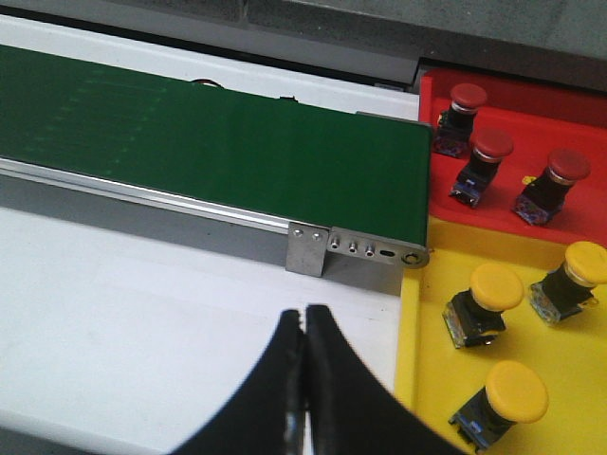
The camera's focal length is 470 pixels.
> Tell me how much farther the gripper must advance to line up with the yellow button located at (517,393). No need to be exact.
About 5 in, forward only.
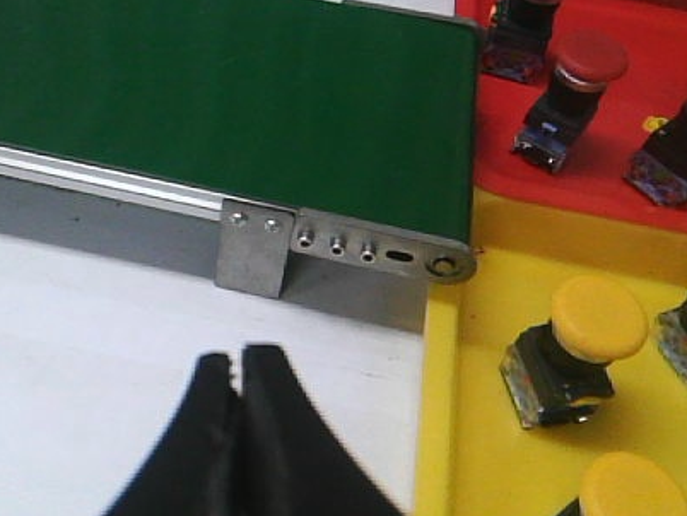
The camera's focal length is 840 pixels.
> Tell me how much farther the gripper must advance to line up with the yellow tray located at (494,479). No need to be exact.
About 8 in, forward only.
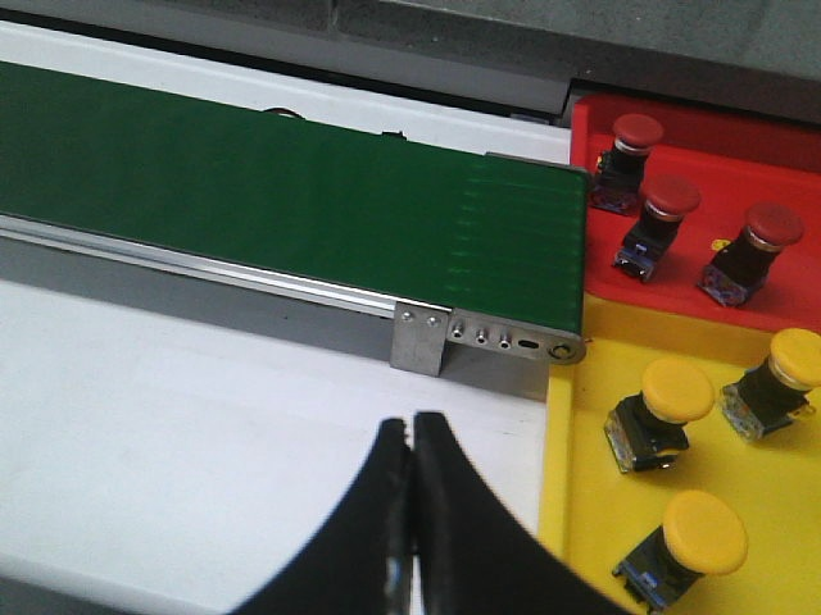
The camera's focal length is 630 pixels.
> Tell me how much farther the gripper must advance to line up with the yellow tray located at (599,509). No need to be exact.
About 8 in, forward only.
